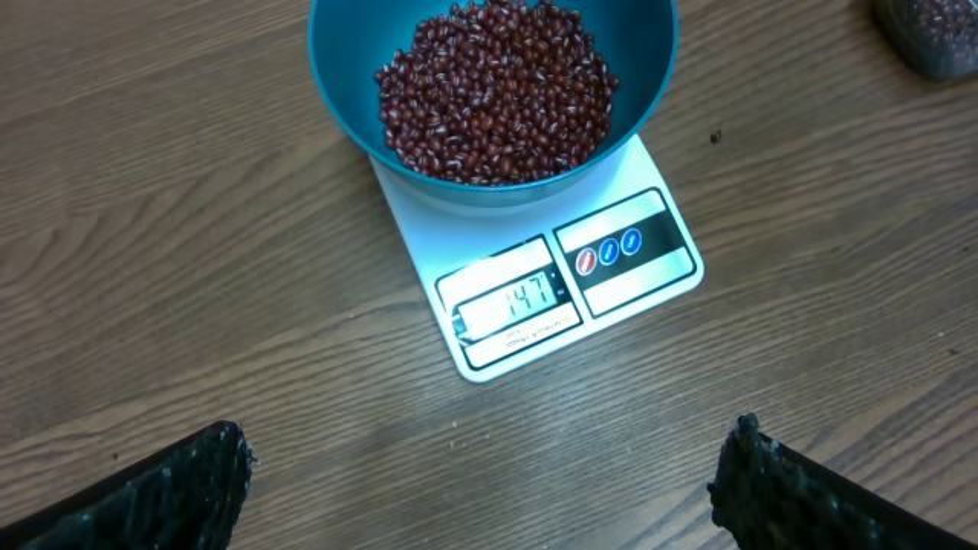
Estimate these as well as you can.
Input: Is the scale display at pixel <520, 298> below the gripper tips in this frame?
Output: no
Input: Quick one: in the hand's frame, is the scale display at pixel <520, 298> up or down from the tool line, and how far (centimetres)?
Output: down: 6.2 centimetres
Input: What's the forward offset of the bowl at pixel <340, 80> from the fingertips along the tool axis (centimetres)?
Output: 18.4 centimetres
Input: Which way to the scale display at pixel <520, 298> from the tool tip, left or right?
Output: right
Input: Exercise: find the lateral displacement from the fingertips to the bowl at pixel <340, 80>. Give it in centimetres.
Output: left: 7.3 centimetres
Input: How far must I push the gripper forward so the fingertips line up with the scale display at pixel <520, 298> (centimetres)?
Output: 17.5 centimetres
